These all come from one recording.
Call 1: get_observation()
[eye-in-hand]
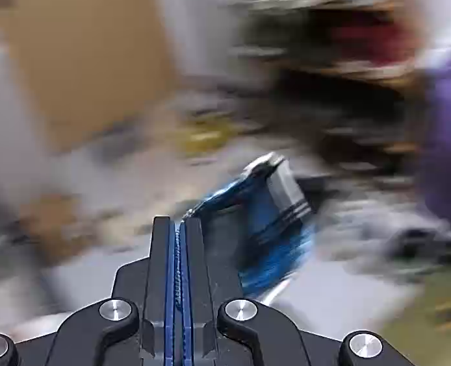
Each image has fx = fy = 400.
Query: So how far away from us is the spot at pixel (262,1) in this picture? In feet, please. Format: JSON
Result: {"estimate_ft": 3.3}
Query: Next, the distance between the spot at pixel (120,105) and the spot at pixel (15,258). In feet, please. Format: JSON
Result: {"estimate_ft": 3.0}
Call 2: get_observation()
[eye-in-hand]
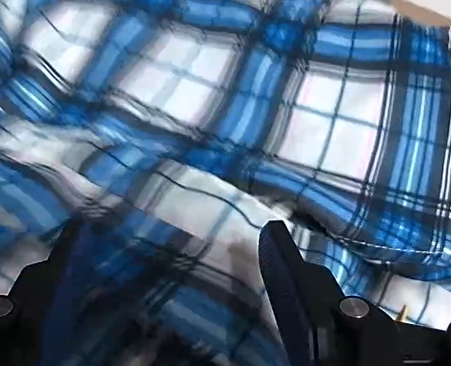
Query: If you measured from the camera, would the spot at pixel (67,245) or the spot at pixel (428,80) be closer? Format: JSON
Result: {"estimate": "spot at pixel (67,245)"}
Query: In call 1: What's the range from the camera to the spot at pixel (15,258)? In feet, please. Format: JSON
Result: {"estimate_ft": 4.4}
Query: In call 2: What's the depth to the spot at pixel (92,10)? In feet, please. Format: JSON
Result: {"estimate_ft": 0.7}
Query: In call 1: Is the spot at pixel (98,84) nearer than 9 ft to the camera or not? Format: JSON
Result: {"estimate": true}
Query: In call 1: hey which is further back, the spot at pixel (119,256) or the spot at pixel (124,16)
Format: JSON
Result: {"estimate": "spot at pixel (124,16)"}
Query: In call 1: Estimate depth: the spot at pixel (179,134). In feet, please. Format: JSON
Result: {"estimate_ft": 5.8}
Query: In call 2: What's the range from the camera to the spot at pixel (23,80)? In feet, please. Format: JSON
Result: {"estimate_ft": 0.7}
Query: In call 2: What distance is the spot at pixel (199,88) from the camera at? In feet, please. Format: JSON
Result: {"estimate_ft": 0.6}
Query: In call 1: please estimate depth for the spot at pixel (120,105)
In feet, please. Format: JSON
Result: {"estimate_ft": 6.2}
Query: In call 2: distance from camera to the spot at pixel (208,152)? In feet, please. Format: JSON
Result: {"estimate_ft": 0.6}
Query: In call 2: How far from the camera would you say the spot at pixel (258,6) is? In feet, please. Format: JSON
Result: {"estimate_ft": 0.7}
